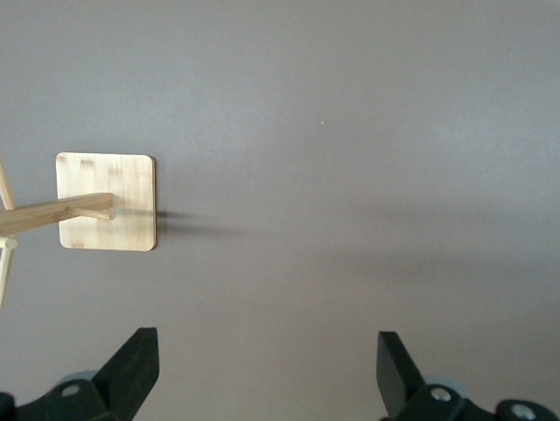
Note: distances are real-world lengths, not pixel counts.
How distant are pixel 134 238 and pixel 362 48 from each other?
485 mm

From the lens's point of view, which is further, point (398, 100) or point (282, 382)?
point (282, 382)

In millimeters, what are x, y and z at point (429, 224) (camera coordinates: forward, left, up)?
(618, -252, -24)

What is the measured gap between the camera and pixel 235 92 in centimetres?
60.2

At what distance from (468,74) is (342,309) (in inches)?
17.28

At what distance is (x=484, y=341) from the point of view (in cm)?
64.0

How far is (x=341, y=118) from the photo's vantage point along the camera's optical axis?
601 millimetres

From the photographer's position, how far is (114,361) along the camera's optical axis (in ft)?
0.417

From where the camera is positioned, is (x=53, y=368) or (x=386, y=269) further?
(x=53, y=368)

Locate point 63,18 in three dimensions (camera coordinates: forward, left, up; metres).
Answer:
(0.597, 0.342, 0.303)

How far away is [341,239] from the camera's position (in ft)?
2.057

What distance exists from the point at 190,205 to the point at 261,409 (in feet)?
1.278

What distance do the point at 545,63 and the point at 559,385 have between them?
0.558m

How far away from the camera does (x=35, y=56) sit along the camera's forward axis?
1.989 ft

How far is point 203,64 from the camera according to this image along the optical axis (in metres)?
0.598

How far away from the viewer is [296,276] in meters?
0.638

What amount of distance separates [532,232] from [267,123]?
48.1 cm

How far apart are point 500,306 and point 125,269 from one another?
0.653 m

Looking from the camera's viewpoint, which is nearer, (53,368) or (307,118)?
(307,118)

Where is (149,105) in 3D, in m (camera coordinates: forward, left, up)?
(0.610, 0.211, 0.170)

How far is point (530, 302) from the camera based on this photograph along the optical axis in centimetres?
62.9
